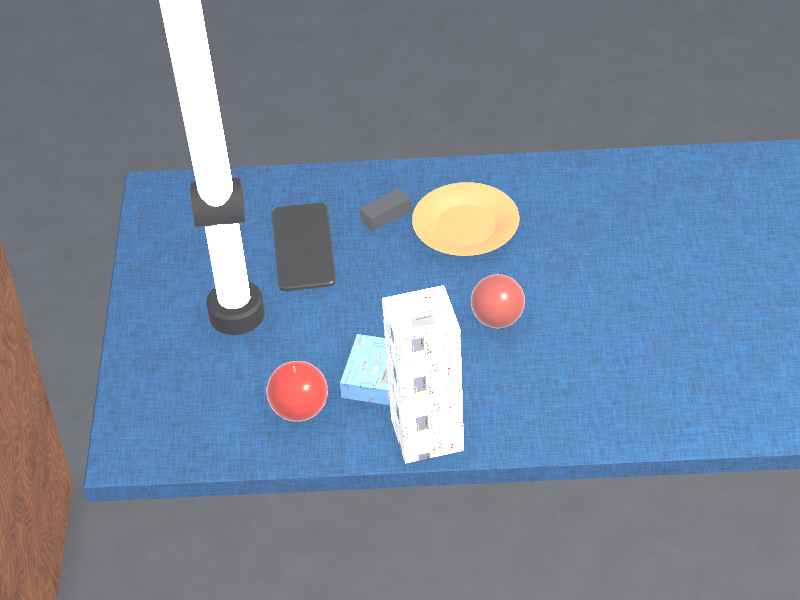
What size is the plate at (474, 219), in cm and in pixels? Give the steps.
Physical size ≈ 13.9 cm
Edges: (412, 219), (518, 219)
Size in pixels = 518 - 412 = 106 px
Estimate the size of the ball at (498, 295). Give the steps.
Physical size ≈ 6.5 cm
Edges: (498, 274), (498, 327)
Size in pixels = 327 - 274 = 53 px
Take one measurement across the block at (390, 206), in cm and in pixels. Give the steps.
Physical size ≈ 7.1 cm
Edges: (362, 222), (408, 197)
Size in pixels = √((408 - 362)² + (222 - 197)²) = 52 px
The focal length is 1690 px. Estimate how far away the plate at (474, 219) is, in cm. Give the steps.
Distance from the camera = focal length × physical size / size in pixels = 1690 × 13.9 / 106 = 221.6 cm
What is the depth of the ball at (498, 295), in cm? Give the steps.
Distance from the camera = focal length × physical size / size in pixels = 1690 × 6.5 / 53 = 207.3 cm
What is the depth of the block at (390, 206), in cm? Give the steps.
Distance from the camera = focal length × physical size / size in pixels = 1690 × 7.1 / 52 = 230.8 cm
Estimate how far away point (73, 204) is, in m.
3.331
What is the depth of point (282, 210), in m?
2.254
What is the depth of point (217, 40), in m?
3.679
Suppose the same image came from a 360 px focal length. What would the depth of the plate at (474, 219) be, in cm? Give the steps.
Distance from the camera = focal length × physical size / size in pixels = 360 × 13.9 / 106 = 47.2 cm
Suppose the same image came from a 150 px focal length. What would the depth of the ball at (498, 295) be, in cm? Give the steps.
Distance from the camera = focal length × physical size / size in pixels = 150 × 6.5 / 53 = 18.4 cm
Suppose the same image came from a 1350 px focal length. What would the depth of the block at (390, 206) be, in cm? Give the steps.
Distance from the camera = focal length × physical size / size in pixels = 1350 × 7.1 / 52 = 184.3 cm
